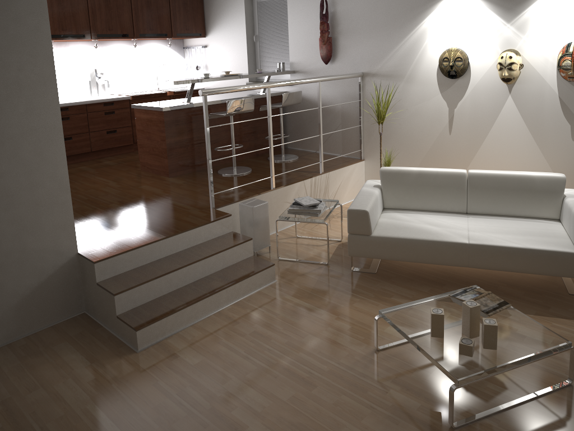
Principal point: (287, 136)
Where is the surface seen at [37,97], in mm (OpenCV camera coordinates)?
(-1621, -257, 3193)

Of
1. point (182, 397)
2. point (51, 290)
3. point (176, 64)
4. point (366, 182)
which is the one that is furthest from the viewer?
point (176, 64)

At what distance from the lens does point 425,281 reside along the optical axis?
3.79 m

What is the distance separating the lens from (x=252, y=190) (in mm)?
4834

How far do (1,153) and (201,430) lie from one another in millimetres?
2022

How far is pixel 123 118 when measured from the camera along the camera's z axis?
6.83 m

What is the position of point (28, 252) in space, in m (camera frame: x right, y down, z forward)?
(-1.71, 0.76, 3.24)

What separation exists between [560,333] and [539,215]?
42.7 inches

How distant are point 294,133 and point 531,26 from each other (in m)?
3.25

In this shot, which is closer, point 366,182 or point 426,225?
point 426,225

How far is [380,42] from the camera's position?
5539mm

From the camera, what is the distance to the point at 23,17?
10.1 feet

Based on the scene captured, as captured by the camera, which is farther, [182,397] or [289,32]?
[289,32]

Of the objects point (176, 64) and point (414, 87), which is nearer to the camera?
point (414, 87)

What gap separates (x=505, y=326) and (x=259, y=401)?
1.40 m

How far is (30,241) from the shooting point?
3242 millimetres

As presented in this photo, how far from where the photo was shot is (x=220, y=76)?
5902 mm

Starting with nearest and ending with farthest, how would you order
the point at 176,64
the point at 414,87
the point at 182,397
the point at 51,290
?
the point at 182,397 < the point at 51,290 < the point at 414,87 < the point at 176,64

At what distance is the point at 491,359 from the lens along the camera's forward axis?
2.44m

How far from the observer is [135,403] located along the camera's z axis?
2.60m

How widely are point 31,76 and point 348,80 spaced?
3.68 metres

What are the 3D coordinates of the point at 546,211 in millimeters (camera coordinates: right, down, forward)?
(2052, 588, 3886)

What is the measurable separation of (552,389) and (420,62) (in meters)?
3.42
